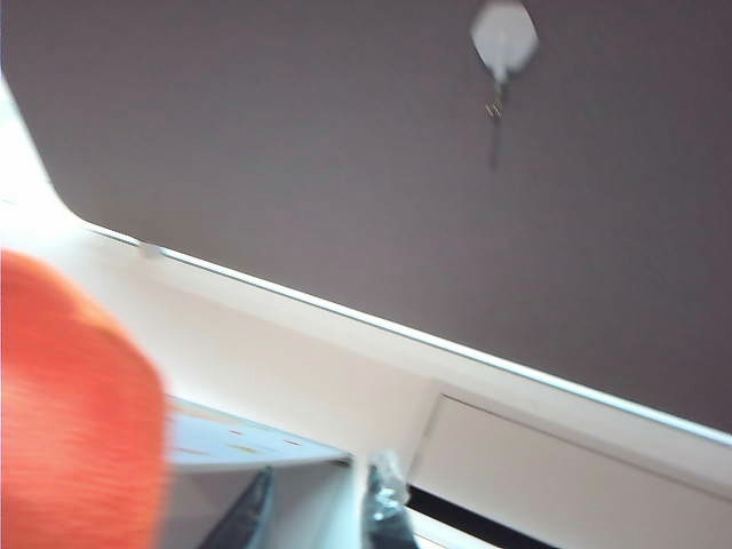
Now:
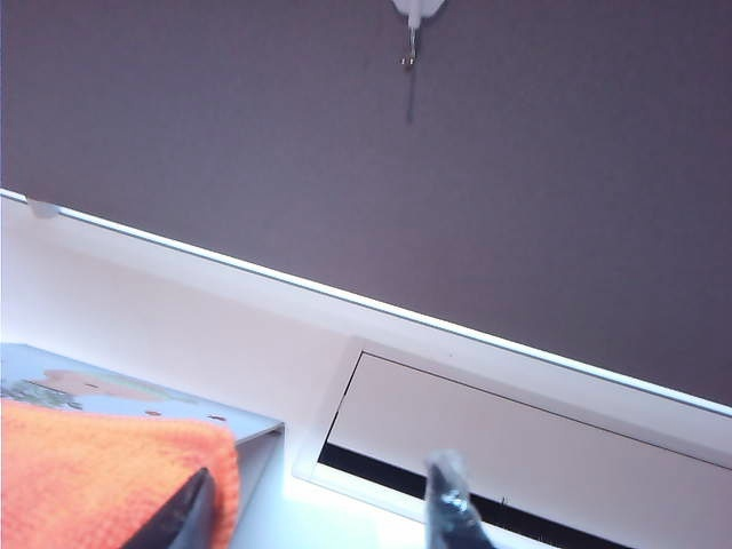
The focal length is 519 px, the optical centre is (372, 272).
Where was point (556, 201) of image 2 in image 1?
[646, 245]
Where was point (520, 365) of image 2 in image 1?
[609, 416]
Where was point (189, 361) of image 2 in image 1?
[276, 396]
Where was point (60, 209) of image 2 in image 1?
[163, 250]
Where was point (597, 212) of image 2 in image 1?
[691, 256]
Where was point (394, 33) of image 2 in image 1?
[480, 88]
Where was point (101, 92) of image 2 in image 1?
[212, 148]
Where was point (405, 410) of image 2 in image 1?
[486, 456]
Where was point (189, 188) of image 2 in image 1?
[283, 233]
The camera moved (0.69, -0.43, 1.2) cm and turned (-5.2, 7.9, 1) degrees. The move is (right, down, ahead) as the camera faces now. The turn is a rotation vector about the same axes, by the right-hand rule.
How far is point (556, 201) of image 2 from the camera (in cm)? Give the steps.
Same point in image 1: (646, 245)
Lens distortion: small
With the camera's turn undone = (646, 245) rotated by (5.2, -7.9, -1) degrees = (561, 196)
Disparity in x = 561 − 556 = 5 px, too small to triangulate
Estimated depth ≈ 30.4 cm
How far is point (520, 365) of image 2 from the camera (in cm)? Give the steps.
Same point in image 1: (609, 416)
Lens distortion: small
With the camera's turn undone = (609, 416) rotated by (5.2, -7.9, -1) degrees = (525, 357)
Disparity in y = 357 − 365 = -8 px, too small to triangulate
Estimated depth ≈ 40.7 cm
